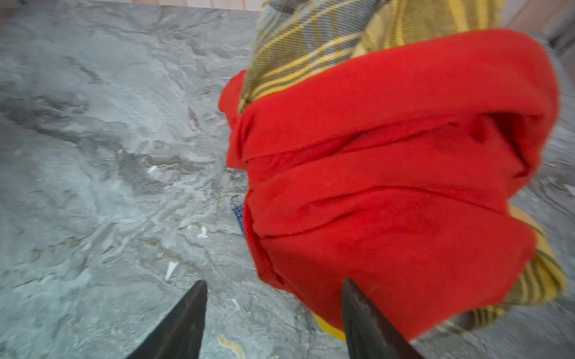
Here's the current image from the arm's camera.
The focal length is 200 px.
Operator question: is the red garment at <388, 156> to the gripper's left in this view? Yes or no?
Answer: No
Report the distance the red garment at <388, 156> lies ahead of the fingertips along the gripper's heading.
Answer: 2.5 cm
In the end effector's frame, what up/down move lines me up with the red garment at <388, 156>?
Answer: 5.3 cm up
